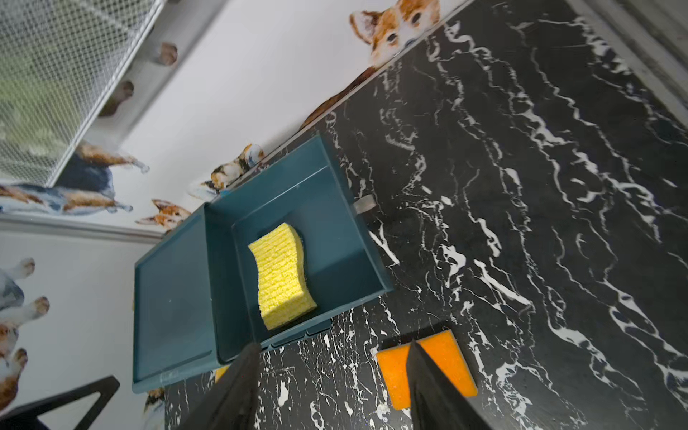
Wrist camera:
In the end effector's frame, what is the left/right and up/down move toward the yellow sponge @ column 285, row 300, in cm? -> 6.0 centimetres to the left, 12.5 centimetres down
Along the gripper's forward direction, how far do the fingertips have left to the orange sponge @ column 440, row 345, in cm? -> 15.7 centimetres
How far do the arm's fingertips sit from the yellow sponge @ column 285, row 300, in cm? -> 20.8 centimetres
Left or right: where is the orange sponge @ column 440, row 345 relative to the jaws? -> Right
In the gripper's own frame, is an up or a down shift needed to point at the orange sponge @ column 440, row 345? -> Down
